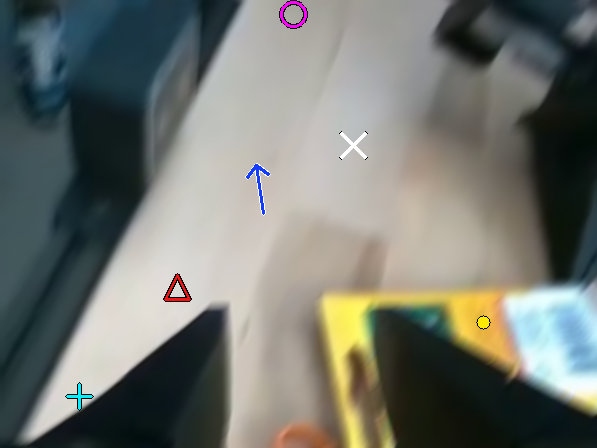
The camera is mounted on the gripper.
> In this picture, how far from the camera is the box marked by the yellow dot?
roughly 7.8 in
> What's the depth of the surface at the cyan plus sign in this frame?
roughly 6.2 in
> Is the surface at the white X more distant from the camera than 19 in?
nope
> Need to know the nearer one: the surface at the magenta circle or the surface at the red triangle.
the surface at the red triangle
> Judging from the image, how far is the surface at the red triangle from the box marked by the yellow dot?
roughly 4.3 in
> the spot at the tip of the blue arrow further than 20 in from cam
nope
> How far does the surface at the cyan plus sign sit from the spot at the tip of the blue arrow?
roughly 4.3 in
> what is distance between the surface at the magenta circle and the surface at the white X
roughly 3.2 in
